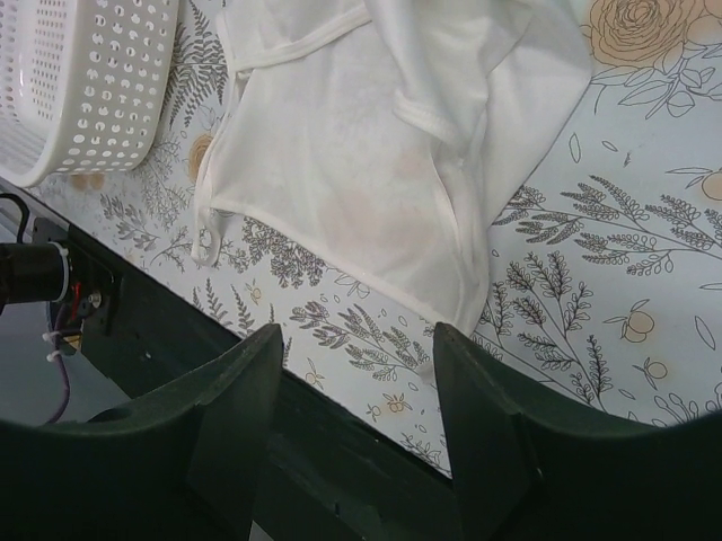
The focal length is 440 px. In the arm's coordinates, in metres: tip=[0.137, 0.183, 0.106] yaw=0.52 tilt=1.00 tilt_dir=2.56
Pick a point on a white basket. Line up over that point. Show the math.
White basket: pixel (84, 62)
Spot straight below the gripper: (455, 311)
Offset right in the picture: about -0.234 m
Offset up in the picture: about 0.157 m
Picture right, in the arm's axes = (cos(yaw), sin(yaw)) = (cos(0.52), sin(0.52)) = (0.868, 0.497)
Picture up, in the arm's axes = (-sin(yaw), cos(yaw)) = (-0.497, 0.868)
Move = offset right * picture right + offset up * picture up = -0.234 * (0.868, 0.497) + 0.157 * (-0.497, 0.868) = (-0.281, 0.020) m
Goal = tip + move = (0.137, 0.183) + (-0.281, 0.020) = (-0.144, 0.203) m
Distance to move = sqrt((-0.281)^2 + 0.020^2) = 0.282 m
Lined up already (within 0.02 m)? 0.282 >= 0.02, so no
